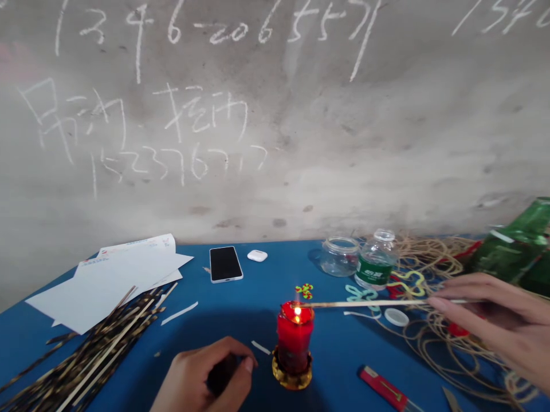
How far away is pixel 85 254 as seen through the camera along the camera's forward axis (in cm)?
60.1

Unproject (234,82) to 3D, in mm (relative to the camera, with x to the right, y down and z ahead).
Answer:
(-101, -405, 434)

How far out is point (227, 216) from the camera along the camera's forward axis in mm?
608

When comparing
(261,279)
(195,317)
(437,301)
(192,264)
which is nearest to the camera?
(437,301)

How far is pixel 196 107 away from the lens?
440 millimetres

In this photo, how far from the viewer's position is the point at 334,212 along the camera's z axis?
651 millimetres

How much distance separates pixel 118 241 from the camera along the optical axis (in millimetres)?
595

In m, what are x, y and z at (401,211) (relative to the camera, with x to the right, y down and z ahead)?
(0.435, 0.027, 0.693)

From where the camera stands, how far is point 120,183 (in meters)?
0.503

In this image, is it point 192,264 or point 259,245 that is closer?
point 192,264

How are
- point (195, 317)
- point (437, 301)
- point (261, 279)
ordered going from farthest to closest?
point (261, 279), point (195, 317), point (437, 301)

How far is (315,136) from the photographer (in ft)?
1.719

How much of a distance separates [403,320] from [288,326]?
0.282 metres

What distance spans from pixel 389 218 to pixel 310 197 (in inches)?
12.22

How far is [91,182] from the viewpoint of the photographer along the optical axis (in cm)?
48.9

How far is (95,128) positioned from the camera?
0.425 metres

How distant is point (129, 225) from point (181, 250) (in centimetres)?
23.1

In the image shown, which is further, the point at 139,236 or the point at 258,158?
the point at 139,236

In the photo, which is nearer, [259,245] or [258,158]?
[258,158]

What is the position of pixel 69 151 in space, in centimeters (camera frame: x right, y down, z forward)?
(-58.8, -20.7, 43.9)

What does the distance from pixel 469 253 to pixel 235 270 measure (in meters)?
0.553

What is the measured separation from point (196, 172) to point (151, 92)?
27.7 centimetres

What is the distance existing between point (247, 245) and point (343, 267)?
0.946 ft
